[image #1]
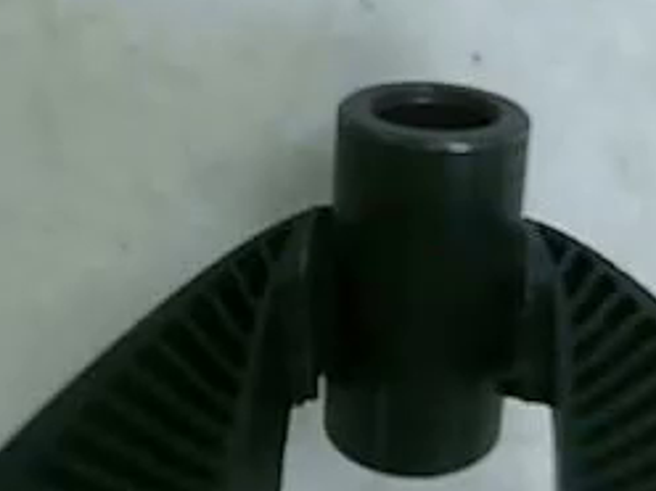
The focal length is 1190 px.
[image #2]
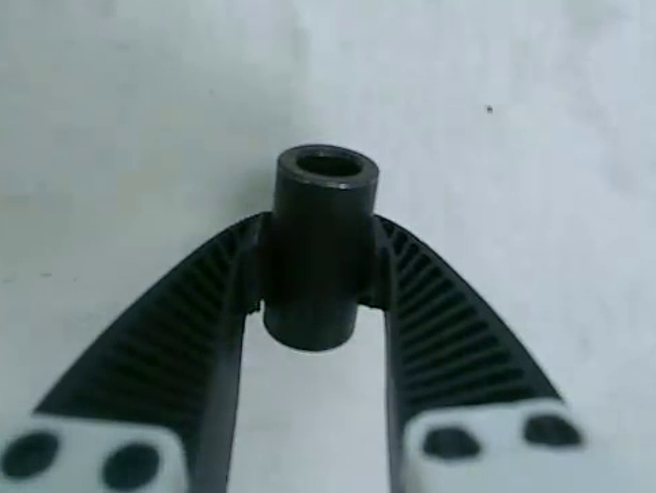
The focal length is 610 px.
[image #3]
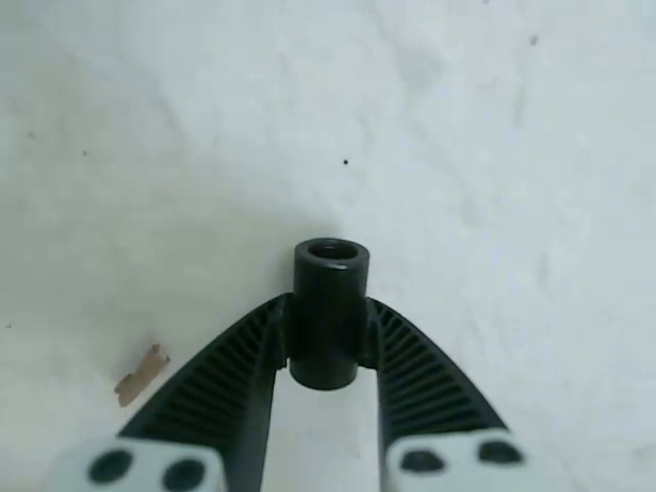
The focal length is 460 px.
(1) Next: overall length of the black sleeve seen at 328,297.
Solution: 4.0 cm
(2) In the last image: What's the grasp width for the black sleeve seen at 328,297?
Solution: 2.1 cm
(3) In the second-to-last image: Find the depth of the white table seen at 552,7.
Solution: 12.9 cm
